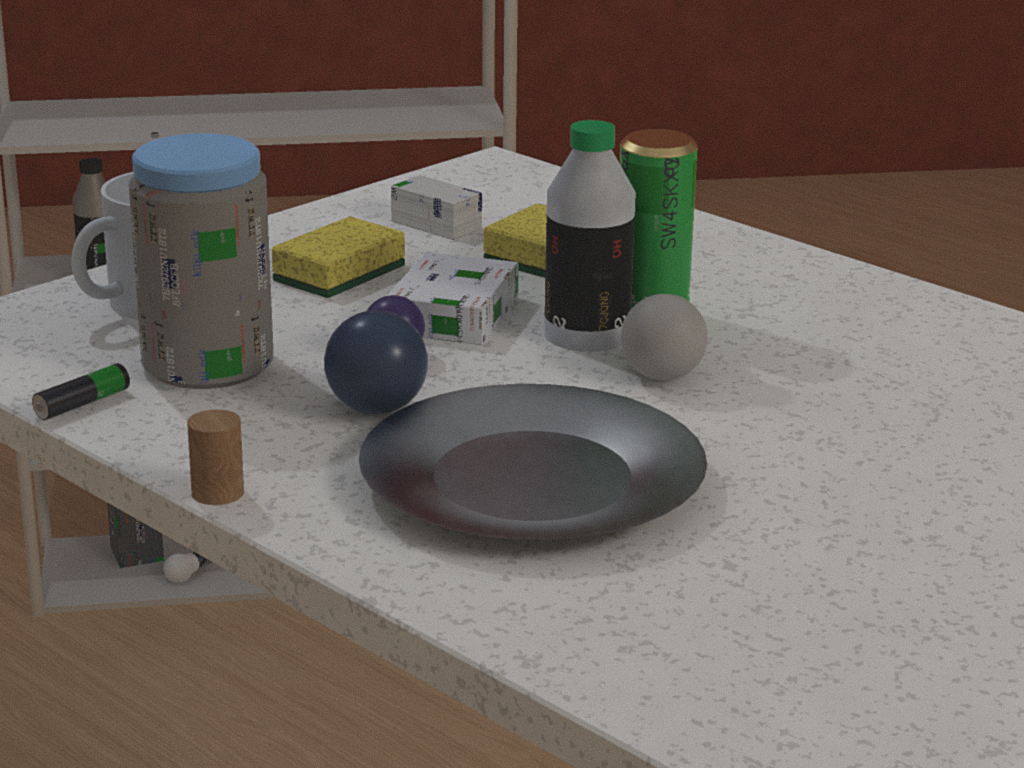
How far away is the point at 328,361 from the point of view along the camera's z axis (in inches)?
50.70

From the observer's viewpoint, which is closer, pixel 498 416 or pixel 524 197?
pixel 498 416

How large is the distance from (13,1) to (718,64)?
4.962ft

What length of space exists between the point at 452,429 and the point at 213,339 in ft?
0.573

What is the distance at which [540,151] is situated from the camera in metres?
4.508

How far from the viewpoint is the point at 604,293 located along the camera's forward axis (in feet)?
4.559

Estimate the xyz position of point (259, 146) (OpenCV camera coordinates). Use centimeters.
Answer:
(-54.6, -51.4, 440.7)

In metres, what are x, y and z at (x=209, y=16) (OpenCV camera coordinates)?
(-0.635, -0.771, 4.274)

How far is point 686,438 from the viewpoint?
124.8 centimetres

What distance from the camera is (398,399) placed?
1286mm

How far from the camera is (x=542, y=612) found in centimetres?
108.9

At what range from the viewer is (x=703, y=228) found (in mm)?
1633

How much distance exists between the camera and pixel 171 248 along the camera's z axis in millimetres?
1298

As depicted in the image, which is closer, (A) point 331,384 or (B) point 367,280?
(A) point 331,384

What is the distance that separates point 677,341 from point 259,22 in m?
3.122

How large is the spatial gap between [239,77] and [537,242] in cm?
292.8

